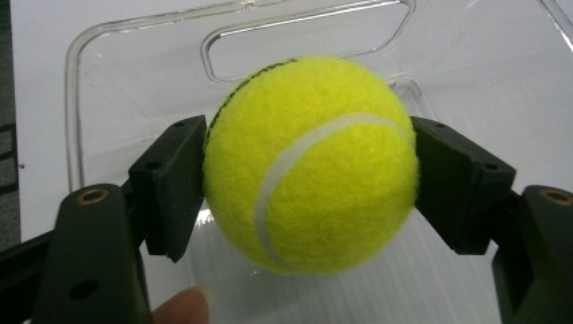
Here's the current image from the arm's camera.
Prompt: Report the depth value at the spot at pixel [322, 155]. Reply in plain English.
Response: The distance between the lens and the spot at pixel [322, 155] is 2.9 inches.

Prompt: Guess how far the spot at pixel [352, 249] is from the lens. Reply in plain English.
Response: Along the camera's viewing axis, the spot at pixel [352, 249] is 3.2 inches out.

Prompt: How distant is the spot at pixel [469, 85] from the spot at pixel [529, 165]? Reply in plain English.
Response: As the crow flies, the spot at pixel [529, 165] to the spot at pixel [469, 85] is 2.2 inches.

